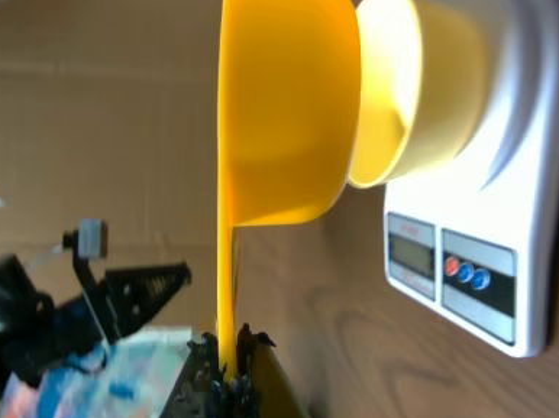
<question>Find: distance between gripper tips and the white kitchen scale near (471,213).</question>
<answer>about 24.2 cm</answer>
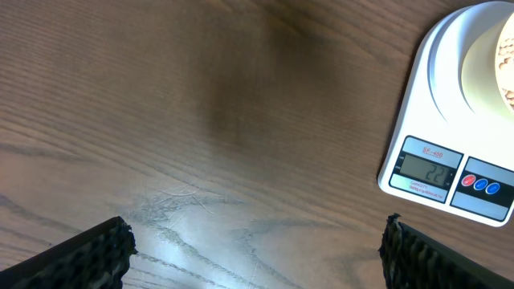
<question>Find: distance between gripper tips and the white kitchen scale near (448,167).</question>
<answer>about 26.0 cm</answer>
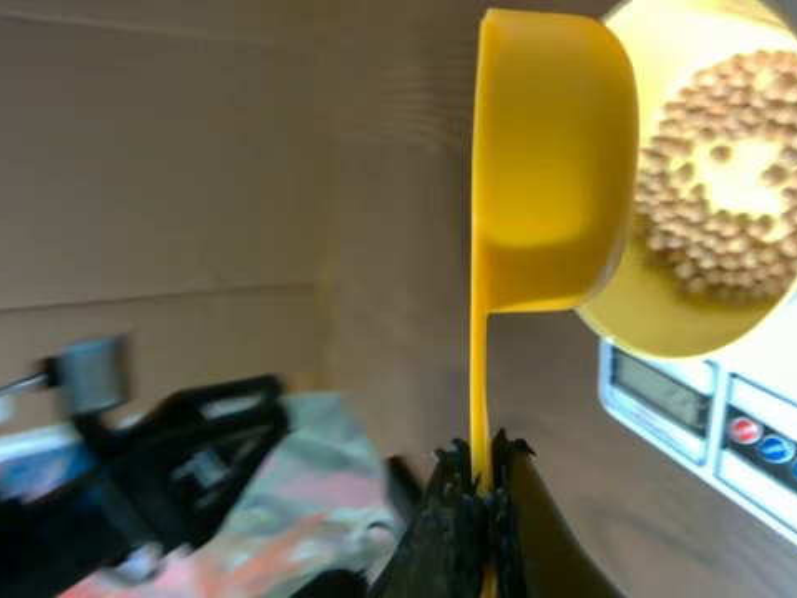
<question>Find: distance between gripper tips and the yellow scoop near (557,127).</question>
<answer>about 6.9 cm</answer>
